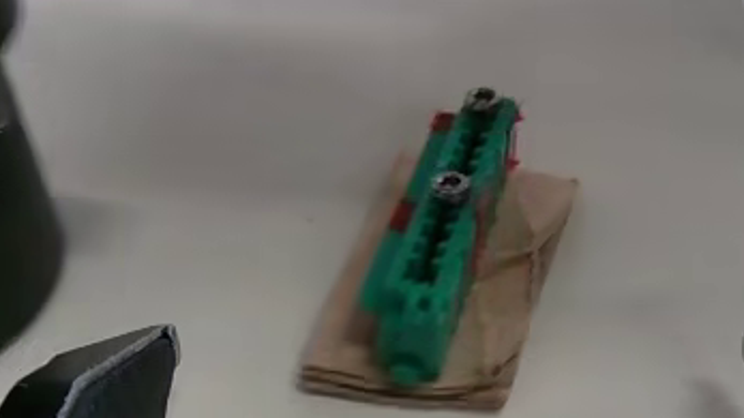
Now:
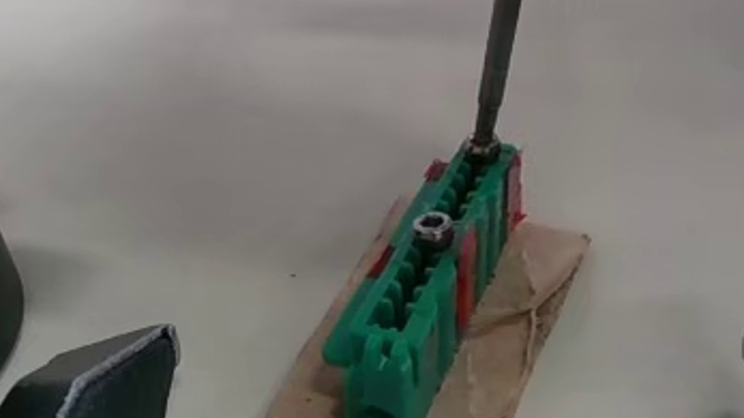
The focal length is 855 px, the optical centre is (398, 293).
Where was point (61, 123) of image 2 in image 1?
[91, 87]
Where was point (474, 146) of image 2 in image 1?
[478, 101]
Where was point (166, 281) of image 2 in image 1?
[195, 225]
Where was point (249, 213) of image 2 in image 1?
[269, 165]
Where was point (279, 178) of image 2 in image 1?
[295, 136]
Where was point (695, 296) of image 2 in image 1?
[675, 236]
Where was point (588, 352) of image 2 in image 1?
[578, 283]
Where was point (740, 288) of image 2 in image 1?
[715, 229]
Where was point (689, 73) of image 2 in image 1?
[670, 43]
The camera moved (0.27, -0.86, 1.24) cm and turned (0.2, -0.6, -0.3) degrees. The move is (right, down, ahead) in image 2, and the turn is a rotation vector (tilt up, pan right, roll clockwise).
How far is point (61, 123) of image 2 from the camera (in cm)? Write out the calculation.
In image 1: (91, 87)
Lens distortion: small
Without the rotation = (91, 87) rotated by (-0.2, 0.6, 0.3) degrees = (102, 89)
Parallax in x = 102 - 61 = 41 px
Pixels from centre = 102 - 398 = -296 px
Depth = (focal length * move right - pixels from centre * move ahead) / parallax = (855 * 0.27 - (-296) * 1.24) / 41 = (230.85 - (-367.04)) / 41 = 597.89 / 41 = 14.6 cm
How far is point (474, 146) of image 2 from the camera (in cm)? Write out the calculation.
In image 1: (478, 101)
Lens distortion: small
Without the rotation = (478, 101) rotated by (-0.2, 0.6, 0.3) degrees = (488, 104)
Parallax in y = 104 - 146 = -42 px
Pixels from centre = 104 - 293 = -189 px
Depth = (focal length * move down - pixels from centre * move ahead) / parallax = (855 * (-0.86) - (-189) * 1.24) / (-42) = (-735.3 - (-234.36)) / (-42) = -500.94 / (-42) = 11.9 cm
